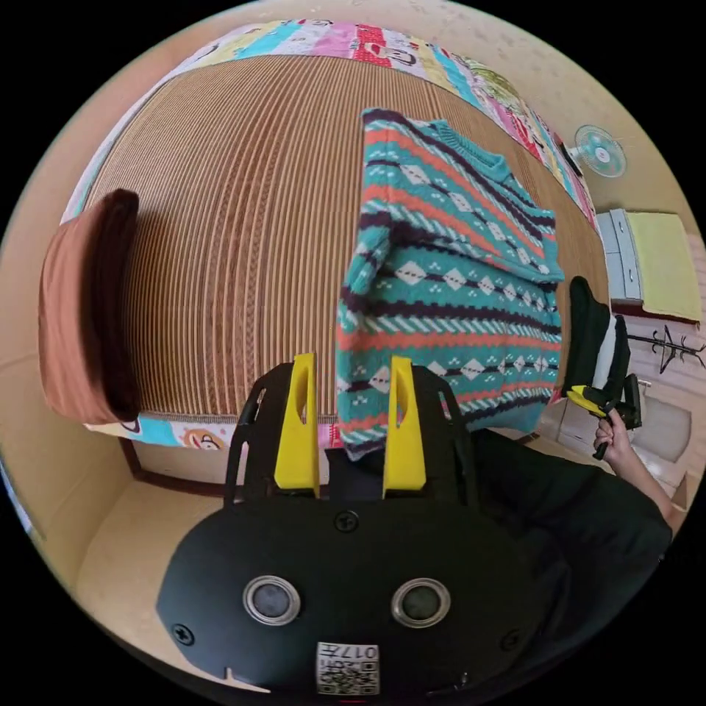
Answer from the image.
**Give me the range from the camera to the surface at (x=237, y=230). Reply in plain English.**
I'd say 188 millimeters.

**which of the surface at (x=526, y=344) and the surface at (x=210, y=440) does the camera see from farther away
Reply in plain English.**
The surface at (x=526, y=344) is further.

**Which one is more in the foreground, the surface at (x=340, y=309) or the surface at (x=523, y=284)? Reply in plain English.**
The surface at (x=340, y=309) sits closer.

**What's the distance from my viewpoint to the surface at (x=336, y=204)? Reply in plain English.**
I'd estimate 210 millimeters.

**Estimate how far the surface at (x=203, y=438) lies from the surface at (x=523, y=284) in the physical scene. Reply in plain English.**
Best guess: 582 millimeters.

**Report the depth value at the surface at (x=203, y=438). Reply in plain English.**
It's roughly 219 millimeters from the lens.

